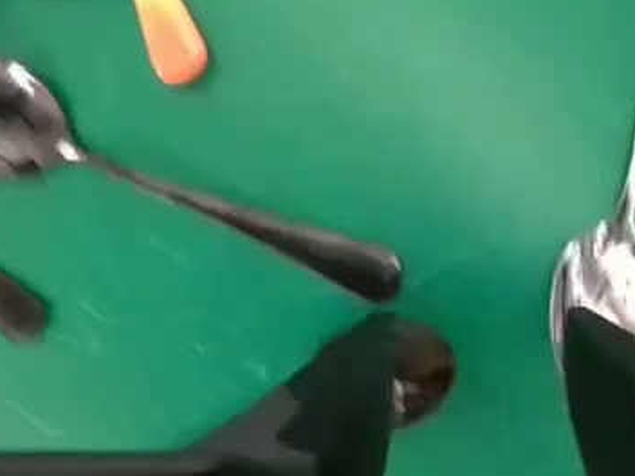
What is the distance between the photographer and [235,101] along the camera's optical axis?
199 millimetres

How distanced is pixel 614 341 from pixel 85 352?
17.7 cm

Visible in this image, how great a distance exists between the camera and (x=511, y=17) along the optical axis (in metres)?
0.177

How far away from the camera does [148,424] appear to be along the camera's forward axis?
0.671 ft

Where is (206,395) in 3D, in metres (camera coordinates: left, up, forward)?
(0.035, -0.052, 0.200)

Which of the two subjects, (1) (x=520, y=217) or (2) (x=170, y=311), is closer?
(1) (x=520, y=217)

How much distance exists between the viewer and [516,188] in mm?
175

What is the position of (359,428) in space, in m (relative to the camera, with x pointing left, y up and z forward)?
(-0.005, -0.023, 0.071)

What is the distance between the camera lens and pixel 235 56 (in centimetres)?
19.9

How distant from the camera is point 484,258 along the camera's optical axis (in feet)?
0.582

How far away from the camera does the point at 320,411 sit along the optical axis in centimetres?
6.7

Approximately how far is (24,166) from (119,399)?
0.081m

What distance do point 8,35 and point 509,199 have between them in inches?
7.06

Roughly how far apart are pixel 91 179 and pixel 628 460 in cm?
18.7

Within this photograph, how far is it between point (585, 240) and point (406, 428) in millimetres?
81

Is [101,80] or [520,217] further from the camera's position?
[101,80]

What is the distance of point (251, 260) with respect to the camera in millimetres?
197

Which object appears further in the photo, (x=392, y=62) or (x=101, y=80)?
(x=101, y=80)

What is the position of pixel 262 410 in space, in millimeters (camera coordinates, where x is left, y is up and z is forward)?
(6, -19, 68)

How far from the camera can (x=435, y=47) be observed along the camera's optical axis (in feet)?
0.599
